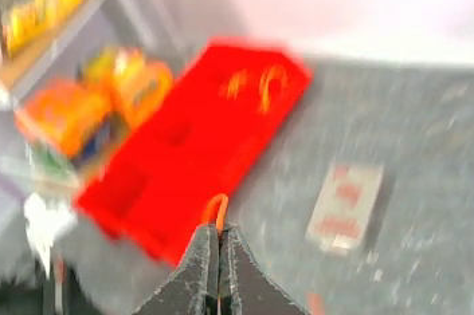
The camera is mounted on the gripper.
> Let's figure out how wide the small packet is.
approximately 6.7 cm
